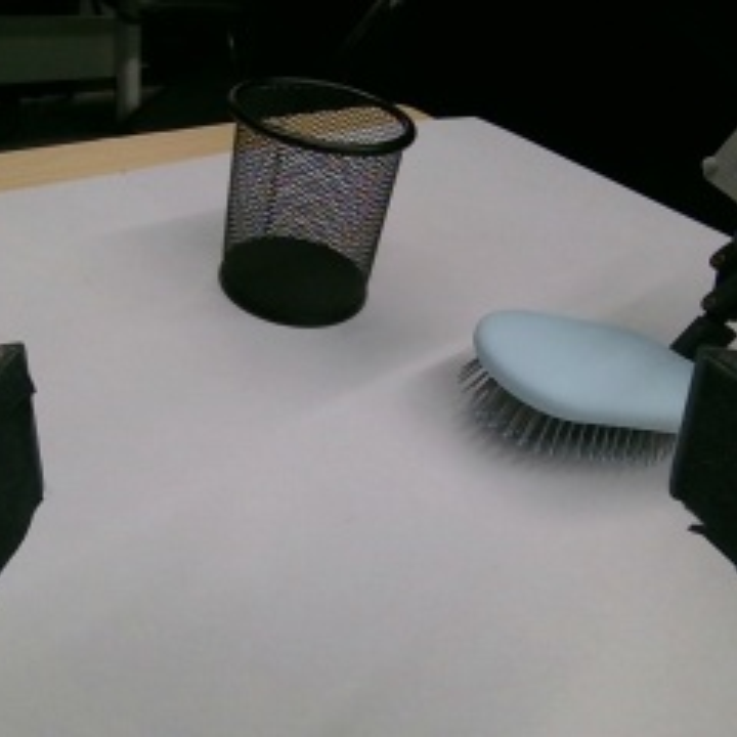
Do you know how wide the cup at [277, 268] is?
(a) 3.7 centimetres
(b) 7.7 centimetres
(b)
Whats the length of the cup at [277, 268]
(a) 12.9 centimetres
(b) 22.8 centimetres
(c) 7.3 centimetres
(a)
